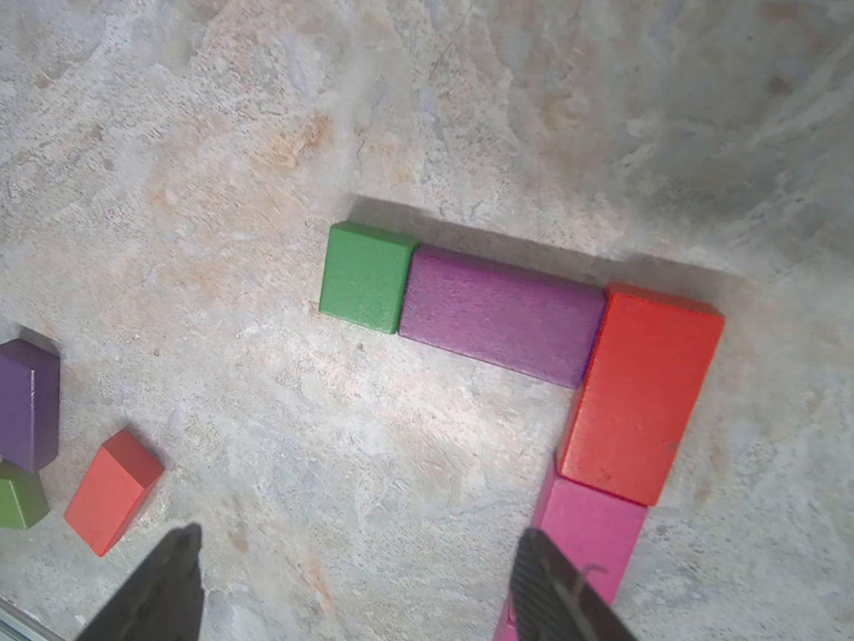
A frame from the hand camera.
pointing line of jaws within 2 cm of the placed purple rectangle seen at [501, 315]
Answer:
No.
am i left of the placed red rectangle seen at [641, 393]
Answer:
Yes.
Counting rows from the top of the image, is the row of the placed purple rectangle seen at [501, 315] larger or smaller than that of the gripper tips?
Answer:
Smaller.
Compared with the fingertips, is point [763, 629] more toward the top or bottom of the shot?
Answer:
Bottom.
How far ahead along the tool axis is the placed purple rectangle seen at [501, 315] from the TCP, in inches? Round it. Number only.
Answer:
3
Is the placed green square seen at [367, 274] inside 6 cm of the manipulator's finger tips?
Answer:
No.
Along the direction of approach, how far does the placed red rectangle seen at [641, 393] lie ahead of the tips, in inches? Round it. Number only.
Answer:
2
